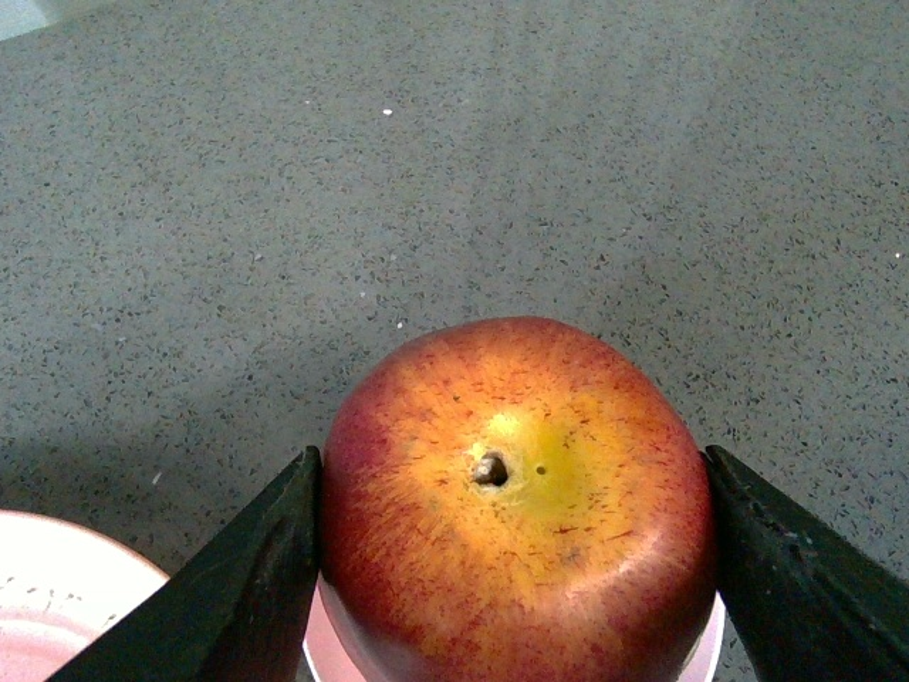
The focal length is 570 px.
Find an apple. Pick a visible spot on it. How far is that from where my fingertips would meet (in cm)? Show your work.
Where the fingertips would meet: at (503, 468), depth: about 10.2 cm
Apple: at (516, 517), depth: about 8.0 cm
Ahead = object depth - fingertip depth = 8.0 - 10.2 = -2.2 cm
Right of the fingertips: about 0.0 cm
Down from the fingertips: about 0.3 cm
Straight-line distance = sqrt(ahead^2 + right^2 + down^2) = sqrt((-2.2)^2 + 0.0^2 + 0.3^2) = 2.2 cm
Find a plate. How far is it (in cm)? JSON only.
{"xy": [71, 581], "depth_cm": 17.0}
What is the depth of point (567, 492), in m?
0.082
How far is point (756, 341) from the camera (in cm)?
23.7
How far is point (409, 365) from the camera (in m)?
0.095
